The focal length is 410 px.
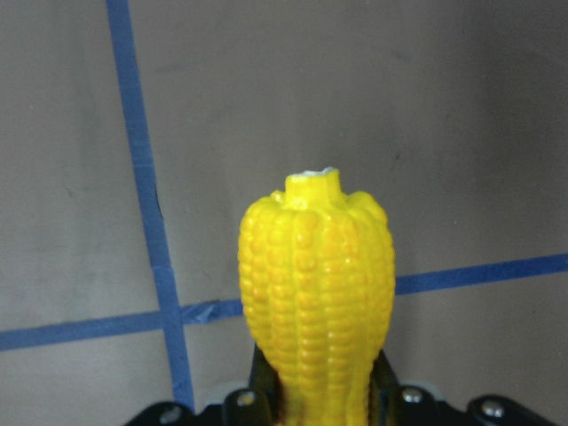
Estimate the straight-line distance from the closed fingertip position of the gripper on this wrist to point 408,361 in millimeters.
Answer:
84

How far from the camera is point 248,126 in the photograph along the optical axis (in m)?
0.199

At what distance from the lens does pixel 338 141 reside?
20.3 cm

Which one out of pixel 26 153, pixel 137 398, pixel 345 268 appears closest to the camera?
pixel 345 268

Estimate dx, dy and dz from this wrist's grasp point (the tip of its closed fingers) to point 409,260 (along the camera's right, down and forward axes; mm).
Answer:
(52, -34, 53)

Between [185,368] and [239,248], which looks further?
[185,368]

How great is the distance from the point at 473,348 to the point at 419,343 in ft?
0.101

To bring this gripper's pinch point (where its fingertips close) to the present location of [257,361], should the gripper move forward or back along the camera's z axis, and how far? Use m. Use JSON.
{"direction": "back", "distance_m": 0.023}

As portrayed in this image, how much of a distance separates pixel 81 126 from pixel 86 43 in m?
0.038

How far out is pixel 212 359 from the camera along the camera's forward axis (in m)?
0.213

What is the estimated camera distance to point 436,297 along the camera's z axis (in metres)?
0.218

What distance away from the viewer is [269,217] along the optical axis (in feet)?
0.406

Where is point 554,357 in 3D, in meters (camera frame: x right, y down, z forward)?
(0.149, 0.079, 0.228)

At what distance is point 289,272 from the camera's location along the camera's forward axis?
4.65 inches

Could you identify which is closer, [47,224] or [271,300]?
[271,300]

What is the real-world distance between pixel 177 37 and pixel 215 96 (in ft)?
0.102

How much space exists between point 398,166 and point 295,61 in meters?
0.072

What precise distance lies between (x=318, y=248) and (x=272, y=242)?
0.044 ft

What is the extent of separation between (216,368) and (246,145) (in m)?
0.116

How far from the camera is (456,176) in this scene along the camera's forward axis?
21.0 centimetres

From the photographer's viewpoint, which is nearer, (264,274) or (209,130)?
(264,274)

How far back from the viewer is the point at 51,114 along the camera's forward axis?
7.54 inches

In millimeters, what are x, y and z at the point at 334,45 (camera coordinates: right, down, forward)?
(23, -81, 197)

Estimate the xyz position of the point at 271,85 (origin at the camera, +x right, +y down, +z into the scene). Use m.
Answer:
(-0.007, -0.062, 0.197)

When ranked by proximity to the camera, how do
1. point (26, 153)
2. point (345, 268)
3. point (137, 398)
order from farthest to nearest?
point (137, 398)
point (26, 153)
point (345, 268)

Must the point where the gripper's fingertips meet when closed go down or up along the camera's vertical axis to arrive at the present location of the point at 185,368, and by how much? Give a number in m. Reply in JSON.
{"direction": "down", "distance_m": 0.022}

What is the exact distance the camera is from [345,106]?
0.659 feet
